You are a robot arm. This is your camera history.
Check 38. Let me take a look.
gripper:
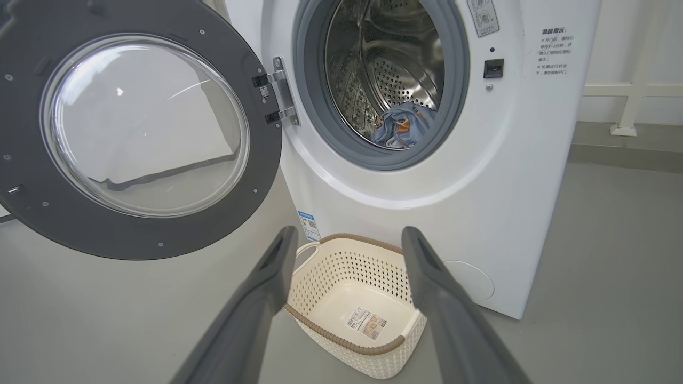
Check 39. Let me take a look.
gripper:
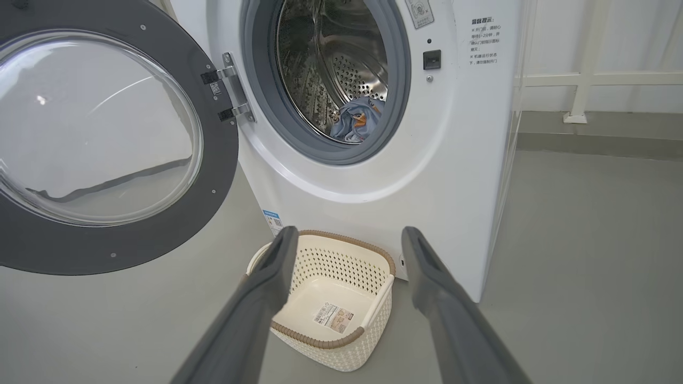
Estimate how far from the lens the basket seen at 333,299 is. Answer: The camera is 58.6 cm from the basket seen at 333,299.
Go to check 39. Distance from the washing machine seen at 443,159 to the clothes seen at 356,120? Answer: Approximately 26.4 cm.
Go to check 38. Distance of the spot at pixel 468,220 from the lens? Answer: The spot at pixel 468,220 sits about 42.4 cm away.
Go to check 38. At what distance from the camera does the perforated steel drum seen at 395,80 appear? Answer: It's roughly 69.5 cm from the lens.
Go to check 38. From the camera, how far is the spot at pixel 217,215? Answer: I'd estimate 51.1 cm.
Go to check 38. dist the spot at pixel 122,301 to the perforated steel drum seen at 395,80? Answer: roughly 102.3 cm
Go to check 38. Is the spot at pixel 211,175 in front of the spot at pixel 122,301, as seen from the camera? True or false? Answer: true
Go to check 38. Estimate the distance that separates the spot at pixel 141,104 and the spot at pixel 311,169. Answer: About 33.3 cm.
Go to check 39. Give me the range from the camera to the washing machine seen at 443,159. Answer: Approximately 36.7 cm.
